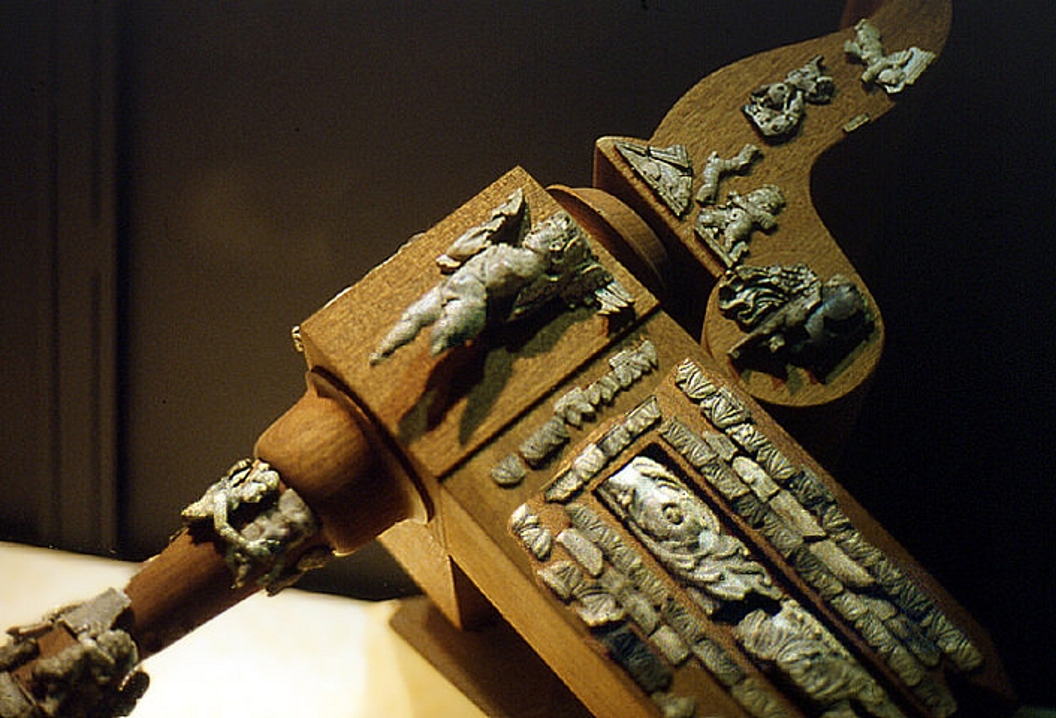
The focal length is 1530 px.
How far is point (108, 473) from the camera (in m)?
0.783
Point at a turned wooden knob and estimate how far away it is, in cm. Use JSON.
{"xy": [338, 467], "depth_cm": 59.6}
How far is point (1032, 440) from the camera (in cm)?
72.2
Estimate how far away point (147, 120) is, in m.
0.768
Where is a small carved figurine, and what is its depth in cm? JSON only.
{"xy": [506, 280], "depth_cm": 59.2}
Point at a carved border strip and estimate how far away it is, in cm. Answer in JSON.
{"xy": [826, 548], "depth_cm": 56.8}
